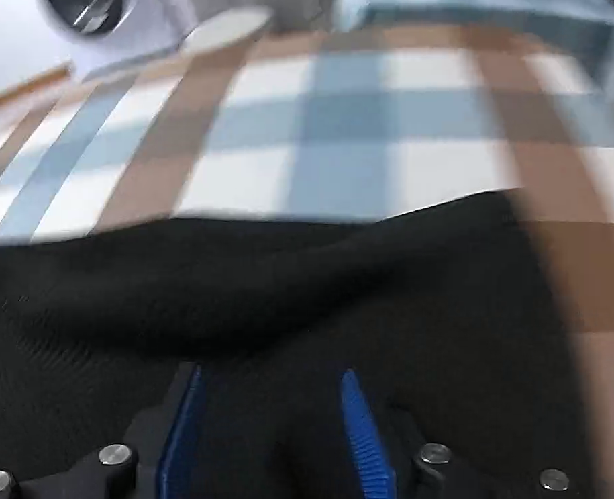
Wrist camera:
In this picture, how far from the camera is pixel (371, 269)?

16cm, roughly.

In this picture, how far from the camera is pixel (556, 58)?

28cm, roughly.

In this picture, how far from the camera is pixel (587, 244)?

17cm, roughly.

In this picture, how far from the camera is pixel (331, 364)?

15cm, roughly.

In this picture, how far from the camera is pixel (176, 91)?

34cm, roughly.

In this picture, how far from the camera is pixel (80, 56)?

161cm, roughly.

